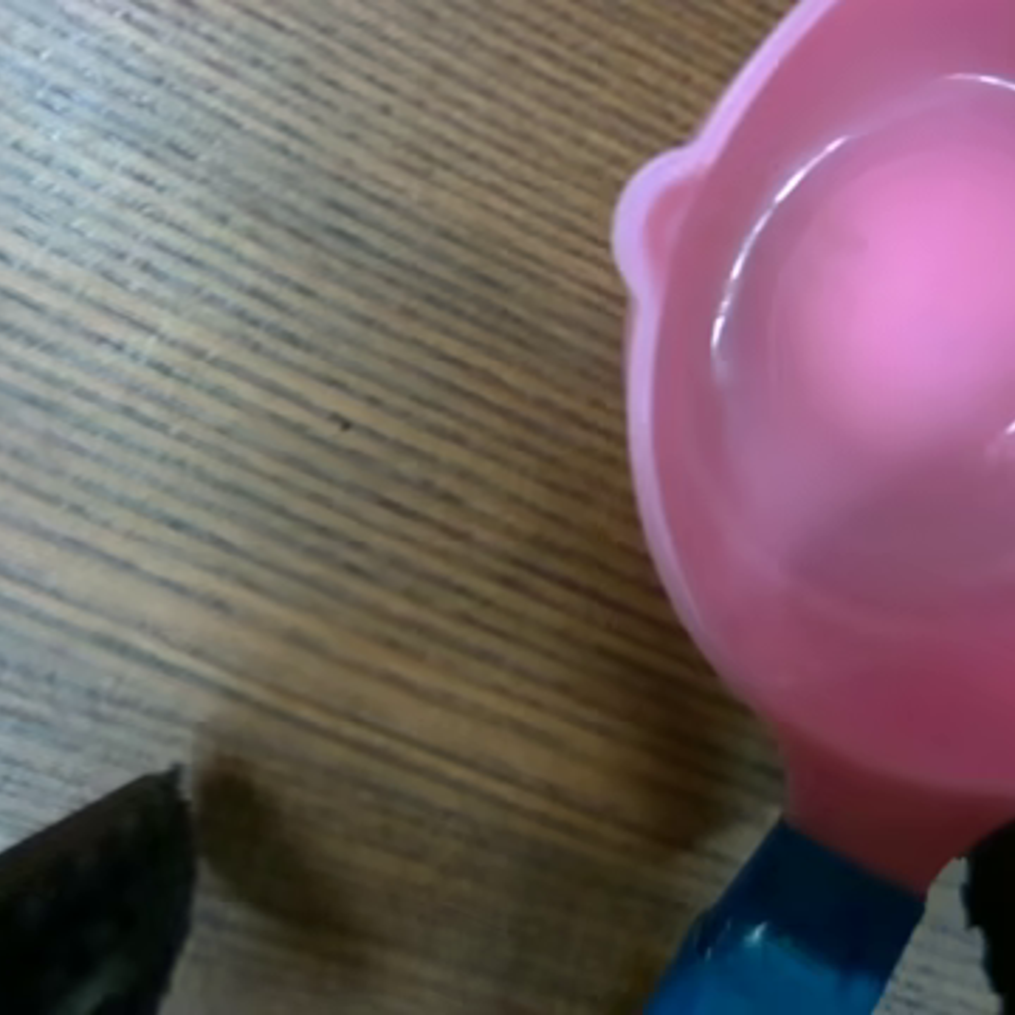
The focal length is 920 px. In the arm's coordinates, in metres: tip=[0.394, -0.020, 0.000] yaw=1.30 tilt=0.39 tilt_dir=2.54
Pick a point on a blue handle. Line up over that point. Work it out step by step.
Blue handle: at (796, 945)
Going straight down, the gripper lands at: (578, 792)
Offset right in the image ≈ 0.016 m
Offset up in the image ≈ -0.002 m
Image right, in the arm's axes = (cos(yaw), sin(yaw)) = (cos(1.30), sin(1.30)) = (0.267, 0.964)
Image up, in the arm's axes = (-sin(yaw), cos(yaw)) = (-0.964, 0.267)
Move = offset right × image right + offset up × image up = 0.016 × (0.267, 0.964) + (-0.002) × (-0.964, 0.267) = (0.006, 0.015) m
Target = tip + move = (0.394, -0.020) + (0.006, 0.015) = (0.400, -0.005) m
Length of the move = √(0.006² + 0.015²) = 0.016 m
Lined up before moving (within 0.02 m)? 0.016 < 0.02, so yes
